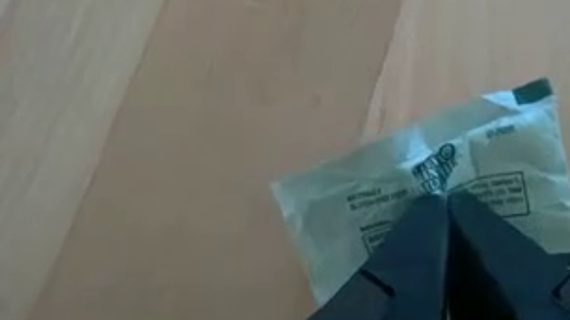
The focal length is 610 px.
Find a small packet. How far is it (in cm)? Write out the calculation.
Location: (483, 149)
Opposite edges: (286, 221), (567, 164)
Apparent span = sqrt((567 - 286)^2 + (221 - 164)^2) = 287 px
Physical span: about 4.8 cm
Distance = focal length * physical span / apparent span = 610 * 4.8 / 287 = 10.2 cm
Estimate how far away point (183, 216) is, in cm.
10.0
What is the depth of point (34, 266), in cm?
9.8
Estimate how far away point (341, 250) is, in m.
0.098
